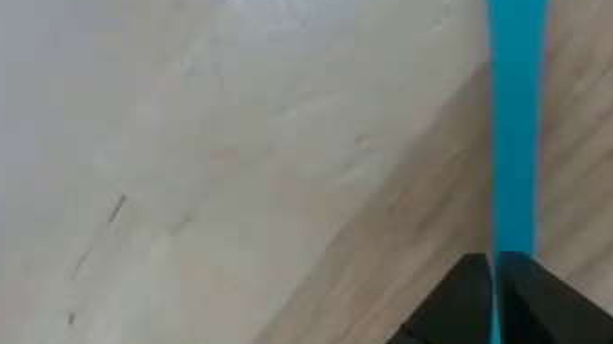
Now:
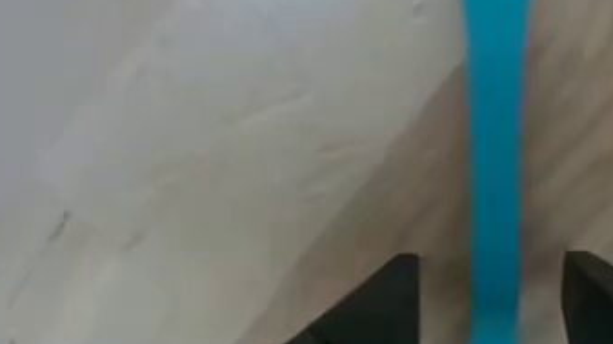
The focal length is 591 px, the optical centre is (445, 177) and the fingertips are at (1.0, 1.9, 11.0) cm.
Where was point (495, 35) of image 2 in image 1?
[516, 36]
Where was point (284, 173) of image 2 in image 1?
[319, 163]
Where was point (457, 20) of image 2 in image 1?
[481, 22]
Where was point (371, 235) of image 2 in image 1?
[398, 219]
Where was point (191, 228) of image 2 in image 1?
[234, 212]
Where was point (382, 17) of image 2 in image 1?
[412, 19]
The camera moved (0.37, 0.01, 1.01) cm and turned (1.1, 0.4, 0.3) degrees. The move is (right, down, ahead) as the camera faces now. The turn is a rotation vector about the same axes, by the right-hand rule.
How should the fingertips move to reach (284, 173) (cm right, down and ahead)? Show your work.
In image 1: (319, 163)
Lens distortion: small
With the camera's turn undone = (319, 163) rotated by (-1.1, -0.4, -0.3) degrees = (315, 175)
Shift in x = 315 − 284 = 31 px
Pixels from centre = 315 − 445 = -130 px
Depth = (focal length × move right − pixels from centre × move ahead) ÷ shift = (591 × 0.37 − (-130) × 1.01) ÷ 31 = (218.67 − (-131.3)) ÷ 31 = 349.97 ÷ 31 = 11.3 cm
Right of the camera = (x − centre x) × depth ÷ focal length = (284 − 445) × 11.3 ÷ 591 = -3.1 cm
Down from the camera = (y − centre y) × depth ÷ focal length = (173 − 177) × 11.3 ÷ 591 = -0.1 cm
Offset = (right, down, depth) − fingertips = (-3.1, -0.1, 11.3) − (1.0, 1.9, 11.0) = (-4.1, -2.0, 0.3) cm
Between the fingers? maybe
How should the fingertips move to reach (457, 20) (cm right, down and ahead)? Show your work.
In image 1: (481, 22)
Lens distortion: small
With the camera's turn undone = (481, 22) rotated by (-1.1, -0.4, -0.3) degrees = (476, 34)
Shift in x = 476 − 457 = 19 px
Pixels from centre = 476 − 445 = 31 px
Depth = (focal length × move right − pixels from centre × move ahead) ÷ shift = (591 × 0.37 − 31 × 1.01) ÷ 19 = (218.67 − 31.31) ÷ 19 = 187.36 ÷ 19 = 9.9 cm
Right of the camera = (x − centre x) × depth ÷ focal length = (457 − 445) × 9.9 ÷ 591 = 0.2 cm
Down from the camera = (y − centre y) × depth ÷ focal length = (20 − 177) × 9.9 ÷ 591 = -2.6 cm
Offset = (right, down, depth) − fingertips = (0.2, -2.6, 9.9) − (1.0, 1.9, 11.0) = (-0.8, -4.5, -1.1) cm
Between the fingers? no
